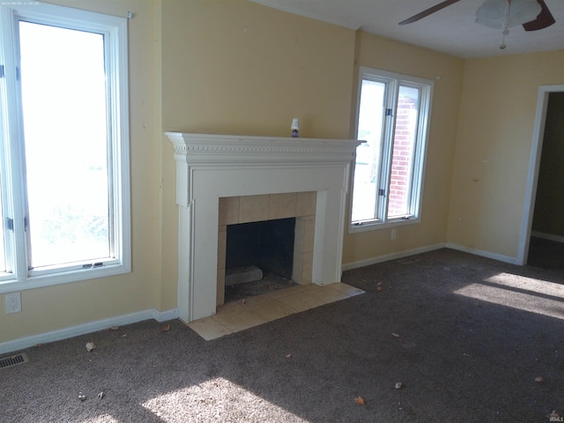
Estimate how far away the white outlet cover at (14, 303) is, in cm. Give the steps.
Endpoints: (13, 293), (13, 313)
Physical size ≈ 12.3 cm
Size in the image = 313 - 293 = 20 px
Focal length ≈ 430 px
Distance from the camera = focal length × physical size / size in the image = 430 × 12.3 / 20 = 264.4 cm
